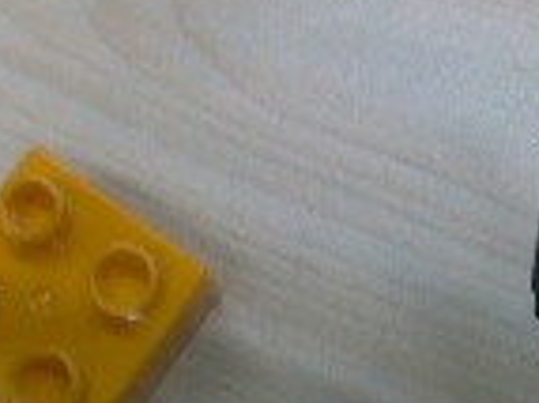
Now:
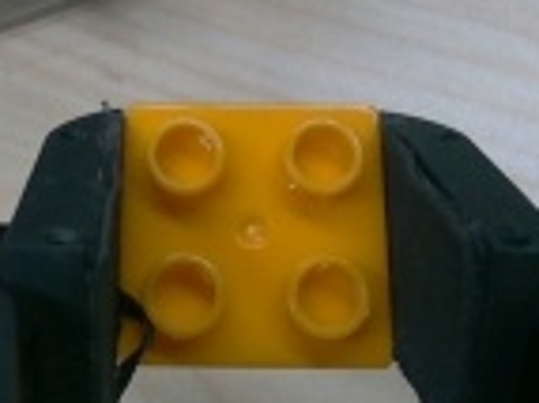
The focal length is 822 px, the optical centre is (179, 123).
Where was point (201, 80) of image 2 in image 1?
out of view
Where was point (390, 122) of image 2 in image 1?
on the gripper
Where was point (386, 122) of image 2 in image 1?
on the gripper
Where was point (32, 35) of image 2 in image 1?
out of view
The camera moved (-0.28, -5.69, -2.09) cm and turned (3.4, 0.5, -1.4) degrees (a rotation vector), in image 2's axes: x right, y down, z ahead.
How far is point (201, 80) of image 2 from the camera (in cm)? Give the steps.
Match in image 1: out of view, so can't triangulate
Estimated depth ≈ 19.0 cm
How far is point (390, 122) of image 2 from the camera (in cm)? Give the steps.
Match in image 1: it moves with the camera, so can't triangulate
Estimated depth ≈ 9.9 cm
